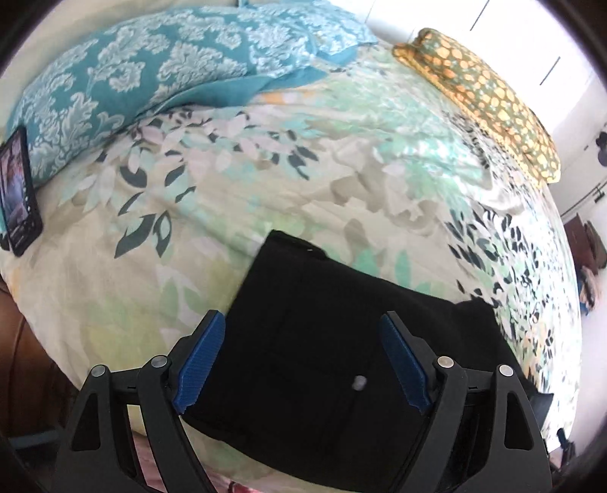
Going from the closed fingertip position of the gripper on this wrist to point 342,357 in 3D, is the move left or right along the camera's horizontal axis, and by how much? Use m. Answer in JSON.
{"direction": "right", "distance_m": 0.030}

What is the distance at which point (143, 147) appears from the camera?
23.9 centimetres

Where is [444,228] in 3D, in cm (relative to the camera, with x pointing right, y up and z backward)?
(22.9, 3.5, -32.3)

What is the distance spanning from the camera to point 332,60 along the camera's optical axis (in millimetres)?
506

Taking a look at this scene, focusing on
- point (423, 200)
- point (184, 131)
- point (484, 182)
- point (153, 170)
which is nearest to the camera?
point (153, 170)

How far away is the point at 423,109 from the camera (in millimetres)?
524

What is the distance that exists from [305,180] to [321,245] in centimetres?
9.1

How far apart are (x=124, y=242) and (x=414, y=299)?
29.2 cm

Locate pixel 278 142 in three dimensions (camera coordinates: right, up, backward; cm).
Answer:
(-3.1, 15.2, -30.2)

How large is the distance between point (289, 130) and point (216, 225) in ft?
0.636

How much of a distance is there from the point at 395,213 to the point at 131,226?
0.324m

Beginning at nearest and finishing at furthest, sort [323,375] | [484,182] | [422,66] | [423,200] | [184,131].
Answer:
[323,375], [184,131], [423,200], [484,182], [422,66]

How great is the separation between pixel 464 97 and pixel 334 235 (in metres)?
1.014

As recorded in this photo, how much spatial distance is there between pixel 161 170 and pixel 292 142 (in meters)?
0.184

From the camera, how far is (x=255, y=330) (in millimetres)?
143

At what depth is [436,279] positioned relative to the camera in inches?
10.58

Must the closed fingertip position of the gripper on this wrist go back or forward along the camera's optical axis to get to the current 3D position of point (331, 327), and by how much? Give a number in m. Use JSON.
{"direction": "forward", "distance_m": 0.028}

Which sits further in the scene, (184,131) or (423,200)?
(423,200)

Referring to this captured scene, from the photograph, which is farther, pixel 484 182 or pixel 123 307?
pixel 484 182

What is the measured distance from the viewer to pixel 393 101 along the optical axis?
0.475 meters

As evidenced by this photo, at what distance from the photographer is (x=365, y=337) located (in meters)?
0.164

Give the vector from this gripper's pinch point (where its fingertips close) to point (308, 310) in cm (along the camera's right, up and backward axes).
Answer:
(0.6, -0.6, -2.7)

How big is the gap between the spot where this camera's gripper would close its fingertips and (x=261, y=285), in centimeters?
3.8

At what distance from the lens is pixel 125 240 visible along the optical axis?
187mm

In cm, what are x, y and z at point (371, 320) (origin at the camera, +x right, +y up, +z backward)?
(5.5, -5.4, -17.0)

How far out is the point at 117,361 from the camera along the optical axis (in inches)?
5.33

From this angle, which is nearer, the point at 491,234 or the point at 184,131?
the point at 184,131
